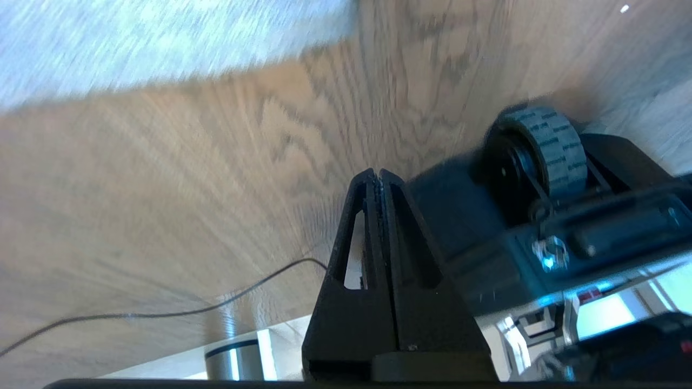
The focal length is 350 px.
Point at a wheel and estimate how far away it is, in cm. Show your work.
Position in the image: (537, 126)
Edge pixels: (512, 112), (585, 187)
Apparent span = √((585 - 512)² + (187 - 112)²) = 105 px
True span ≈ 12.9 cm
Depth = focal length × true span / apparent span = 350 × 12.9 / 105 = 43.0 cm
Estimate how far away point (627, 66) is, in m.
0.473
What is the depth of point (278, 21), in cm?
26.1
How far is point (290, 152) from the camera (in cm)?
42.3
